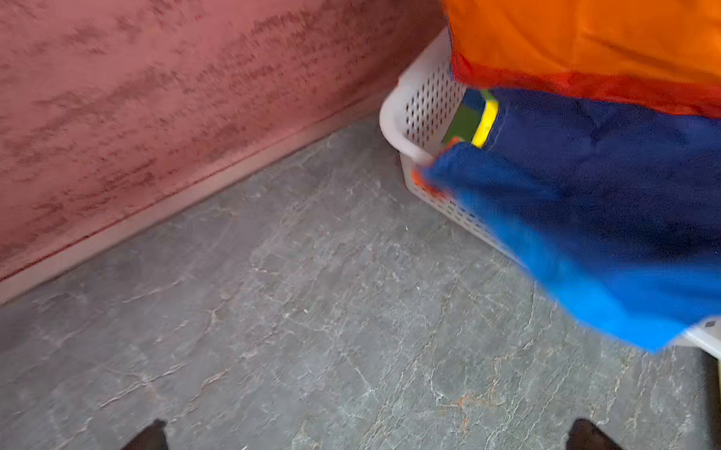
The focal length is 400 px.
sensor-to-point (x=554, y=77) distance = 9 inches
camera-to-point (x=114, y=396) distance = 13 inches
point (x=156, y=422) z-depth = 13 inches
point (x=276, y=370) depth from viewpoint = 14 inches
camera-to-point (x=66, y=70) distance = 11 inches
